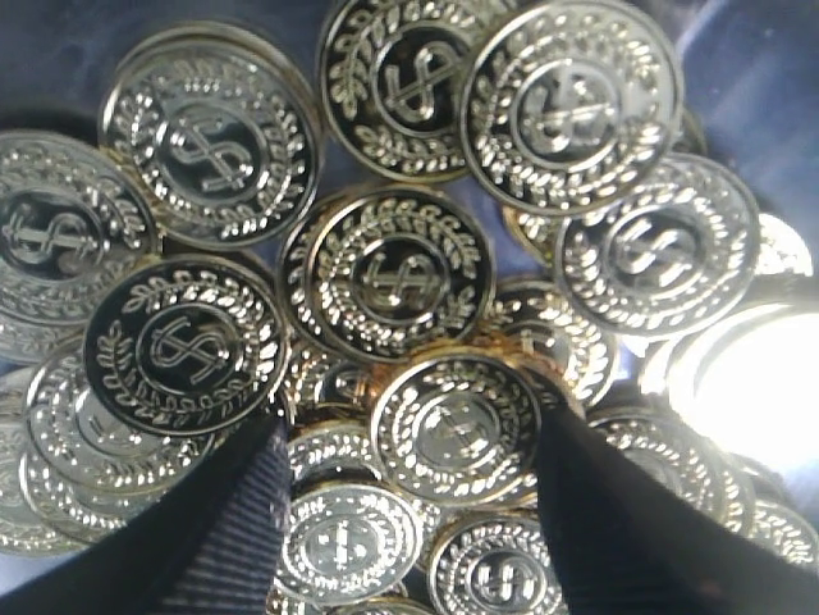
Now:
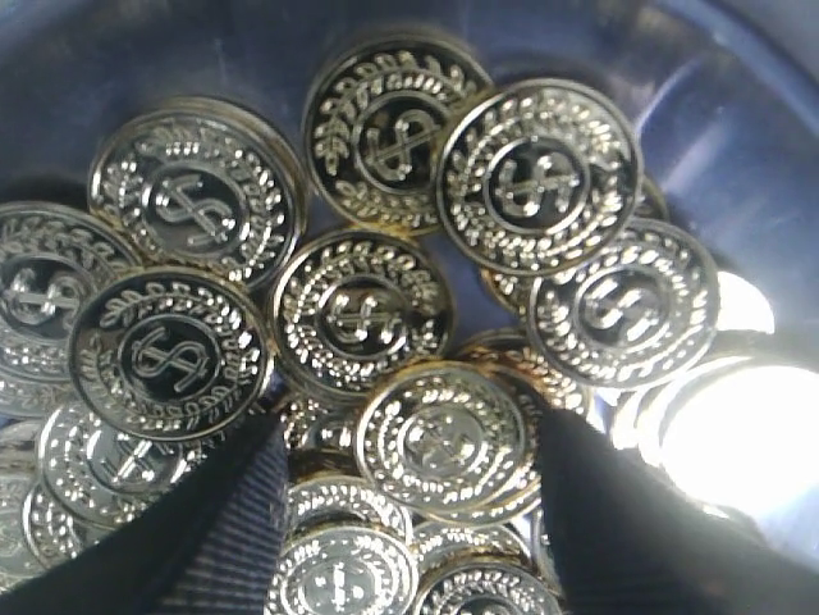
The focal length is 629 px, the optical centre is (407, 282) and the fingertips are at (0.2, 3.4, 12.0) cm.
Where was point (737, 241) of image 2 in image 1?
[779, 181]
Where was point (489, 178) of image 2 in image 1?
[517, 107]
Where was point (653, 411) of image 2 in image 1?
[686, 362]
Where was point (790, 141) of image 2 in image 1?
out of view
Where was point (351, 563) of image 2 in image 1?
[355, 521]
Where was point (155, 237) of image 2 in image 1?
[167, 179]
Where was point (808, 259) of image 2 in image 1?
out of view
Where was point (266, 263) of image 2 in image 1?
[283, 214]
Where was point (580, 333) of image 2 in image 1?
[609, 278]
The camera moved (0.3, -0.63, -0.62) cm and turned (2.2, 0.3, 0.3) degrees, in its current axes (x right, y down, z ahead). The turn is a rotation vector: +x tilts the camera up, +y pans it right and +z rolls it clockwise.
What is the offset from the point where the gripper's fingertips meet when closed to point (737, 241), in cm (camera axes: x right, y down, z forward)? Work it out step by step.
Same point in image 1: (779, 181)
Lens distortion: small
Corrected for the turn = (779, 181) rotated by (-2.2, -0.3, -0.3) degrees = (772, 204)
Parallax in y = 204 - 241 = -37 px
Pixels from centre = 204 - 282 = -78 px
Depth = (focal length * move down - pixels from centre * move ahead) / parallax = (629 * (-0.63) - (-78) * (-0.62)) / (-37) = (-396.27 - 48.36) / (-37) = -444.63 / (-37) = 12.0 cm
Right of the camera = (x - centre x) * depth / focal length = (737 - 407) * 12.0 / 629 = 6.3 cm
Down from the camera = (y - centre y) * depth / focal length = (241 - 282) * 12.0 / 629 = -0.8 cm
From the fingertips = (right, down, depth) - fingertips = (6.3, -0.8, 12.0) - (0.2, 3.4, 12.0) = (6.1, -4.2, 0.0) cm
Is that point where the fingertips would close? no
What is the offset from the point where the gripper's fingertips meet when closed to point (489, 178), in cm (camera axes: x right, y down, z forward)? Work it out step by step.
Same point in image 1: (517, 107)
Lens distortion: small
Corrected for the turn = (517, 107) rotated by (-2.2, -0.3, -0.3) degrees = (512, 132)
Parallax in y = 132 - 178 = -46 px
Pixels from centre = 132 - 282 = -150 px
Depth = (focal length * move down - pixels from centre * move ahead) / parallax = (629 * (-0.63) - (-150) * (-0.62)) / (-46) = (-396.27 - 93) / (-46) = -489.27 / (-46) = 10.6 cm
Right of the camera = (x - centre x) * depth / focal length = (489 - 407) * 10.6 / 629 = 1.4 cm
Down from the camera = (y - centre y) * depth / focal length = (178 - 282) * 10.6 / 629 = -1.8 cm
From the fingertips = (right, down, depth) - fingertips = (1.4, -1.8, 10.6) - (0.2, 3.4, 12.0) = (1.2, -5.2, -1.4) cm
Is that point where the fingertips would close? no
